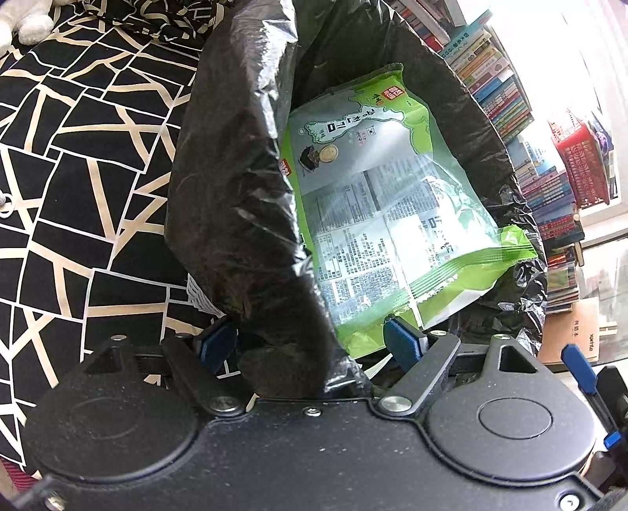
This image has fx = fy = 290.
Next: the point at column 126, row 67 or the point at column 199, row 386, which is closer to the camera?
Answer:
The point at column 199, row 386.
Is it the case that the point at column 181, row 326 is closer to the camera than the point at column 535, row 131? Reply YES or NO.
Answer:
YES.
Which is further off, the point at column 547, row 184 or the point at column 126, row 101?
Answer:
The point at column 547, row 184.
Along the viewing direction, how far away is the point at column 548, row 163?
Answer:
Roughly 37.4 cm.
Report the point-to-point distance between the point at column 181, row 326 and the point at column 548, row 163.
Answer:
Roughly 59.6 cm.
